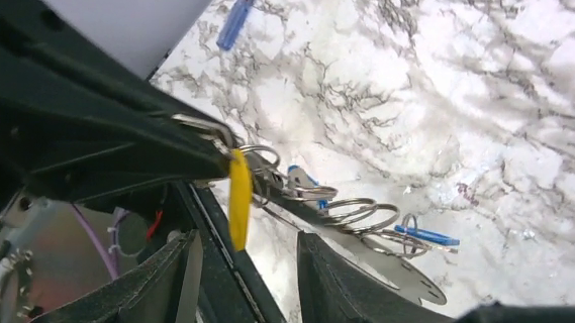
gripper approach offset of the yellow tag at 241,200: 0.013 metres.
